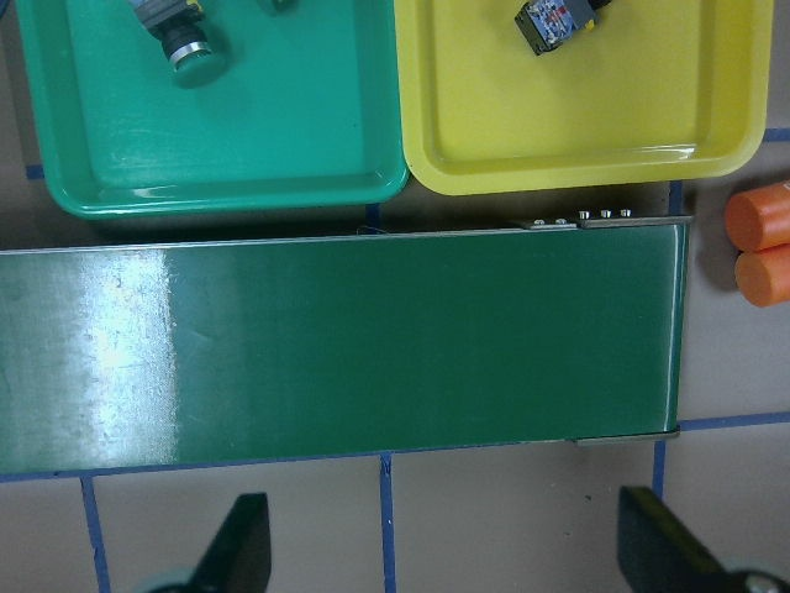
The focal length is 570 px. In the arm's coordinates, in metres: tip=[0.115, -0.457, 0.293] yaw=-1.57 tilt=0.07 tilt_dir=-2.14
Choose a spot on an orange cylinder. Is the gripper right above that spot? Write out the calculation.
Orange cylinder: at (758, 213)
Going straight down, the gripper lands at: (395, 333)
Offset right in the image ≈ 0.271 m
Offset up in the image ≈ 0.073 m
Image right, in the arm's axes = (cos(yaw), sin(yaw)) = (cos(-1.57), sin(-1.57)) = (0.001, -1.000)
Image up, in the arm's axes = (-sin(yaw), cos(yaw)) = (1.000, 0.001)
Move = offset right × image right + offset up × image up = 0.271 × (0.001, -1.000) + 0.073 × (1.000, 0.001) = (0.073, -0.271) m
New position = tip + move = (0.115, -0.457) + (0.073, -0.271) = (0.188, -0.728) m
Length of the move = √(0.073² + (-0.271)²) = 0.281 m
Lined up (within 0.02 m)? 0.281 ≥ 0.02, so no
